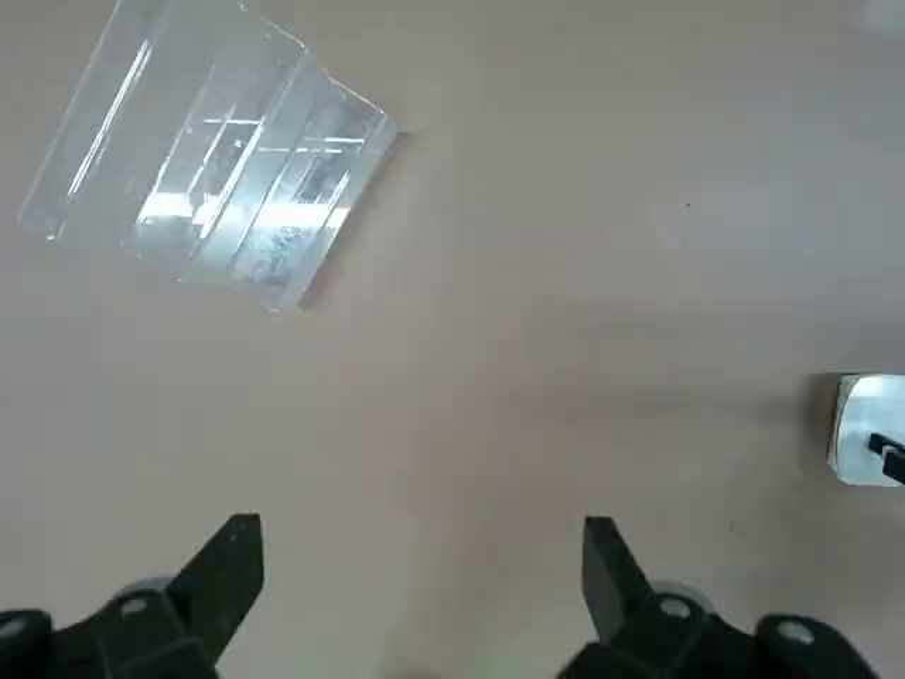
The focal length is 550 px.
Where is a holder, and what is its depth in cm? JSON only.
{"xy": [212, 170], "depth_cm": 59.7}
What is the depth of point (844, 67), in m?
0.587
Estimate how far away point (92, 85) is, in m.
0.569
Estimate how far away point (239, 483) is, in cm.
67.7
